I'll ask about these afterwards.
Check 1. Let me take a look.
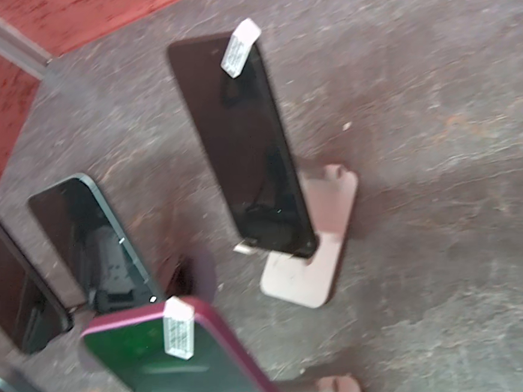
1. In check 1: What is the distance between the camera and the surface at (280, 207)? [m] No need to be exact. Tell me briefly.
The surface at (280, 207) is at a depth of 0.27 m.
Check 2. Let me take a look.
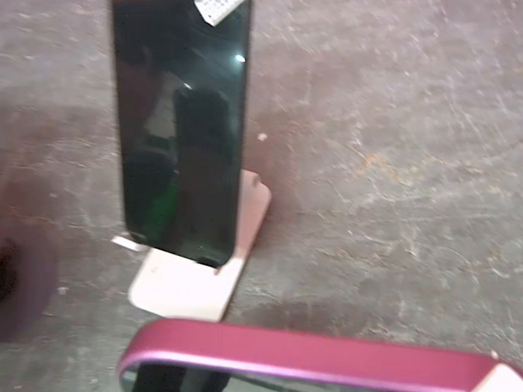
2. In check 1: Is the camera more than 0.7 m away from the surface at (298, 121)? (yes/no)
No
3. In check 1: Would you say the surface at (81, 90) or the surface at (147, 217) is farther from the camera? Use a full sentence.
Of the surface at (81, 90) and the surface at (147, 217), the one with the larger depth is the surface at (81, 90).
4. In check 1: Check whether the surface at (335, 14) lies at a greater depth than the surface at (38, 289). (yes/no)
Yes
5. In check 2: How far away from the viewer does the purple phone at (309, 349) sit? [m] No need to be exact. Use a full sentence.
The range from the camera to the purple phone at (309, 349) is 0.06 m.
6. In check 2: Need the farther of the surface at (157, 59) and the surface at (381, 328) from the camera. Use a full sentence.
In terms of distance to the camera, between the surface at (157, 59) and the surface at (381, 328) the larger belongs to the surface at (381, 328).
